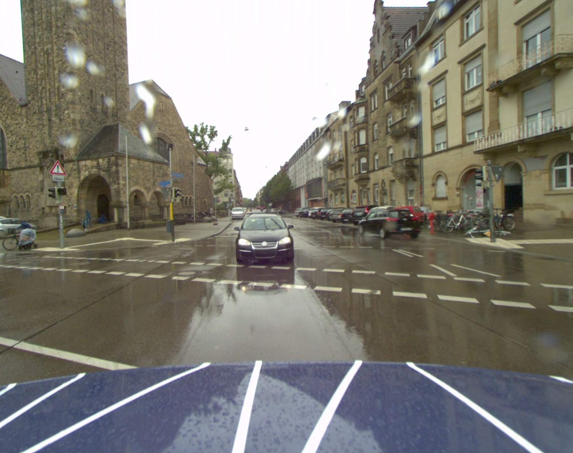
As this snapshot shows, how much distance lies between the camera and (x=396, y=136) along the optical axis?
30.0 metres

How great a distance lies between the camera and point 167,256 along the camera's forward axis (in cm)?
1133

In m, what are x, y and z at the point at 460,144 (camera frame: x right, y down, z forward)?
(12.41, -5.93, 22.37)

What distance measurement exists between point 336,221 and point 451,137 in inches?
529

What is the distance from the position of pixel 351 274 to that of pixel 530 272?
15.4 metres

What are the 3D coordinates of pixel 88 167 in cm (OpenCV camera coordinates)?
(-1835, -545, 2536)

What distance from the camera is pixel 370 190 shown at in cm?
3809

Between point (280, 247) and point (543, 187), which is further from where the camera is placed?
point (543, 187)

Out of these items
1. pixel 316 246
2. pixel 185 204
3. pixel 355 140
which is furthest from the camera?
pixel 185 204

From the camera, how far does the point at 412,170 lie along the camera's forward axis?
90.8 ft

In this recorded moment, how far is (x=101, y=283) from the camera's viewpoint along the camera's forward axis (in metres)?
7.06

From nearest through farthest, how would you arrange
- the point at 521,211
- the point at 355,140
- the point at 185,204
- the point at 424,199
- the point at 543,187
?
the point at 543,187, the point at 521,211, the point at 424,199, the point at 355,140, the point at 185,204

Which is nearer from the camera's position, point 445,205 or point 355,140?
point 445,205

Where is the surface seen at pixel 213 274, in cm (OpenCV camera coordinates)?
(-201, 130, 790)

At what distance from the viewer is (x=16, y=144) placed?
2821 cm

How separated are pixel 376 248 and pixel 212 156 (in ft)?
215

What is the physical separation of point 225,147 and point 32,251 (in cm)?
6231

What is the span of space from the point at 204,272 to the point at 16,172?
33974 mm

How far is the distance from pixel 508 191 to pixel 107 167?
98.6 feet

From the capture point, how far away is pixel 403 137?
29.7 metres

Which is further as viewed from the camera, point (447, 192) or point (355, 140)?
point (355, 140)

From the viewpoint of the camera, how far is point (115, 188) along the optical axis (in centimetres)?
2460

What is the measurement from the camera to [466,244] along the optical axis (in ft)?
42.8
